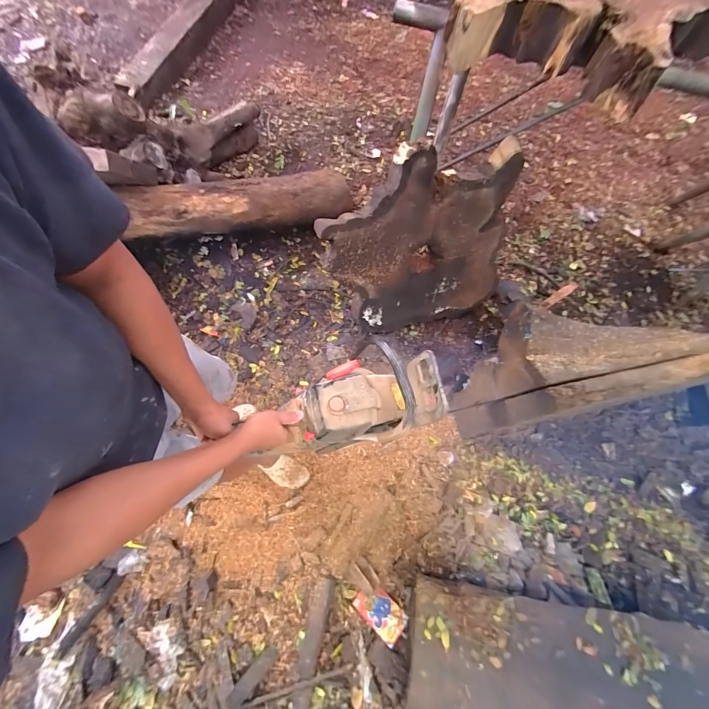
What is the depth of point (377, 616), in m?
1.012
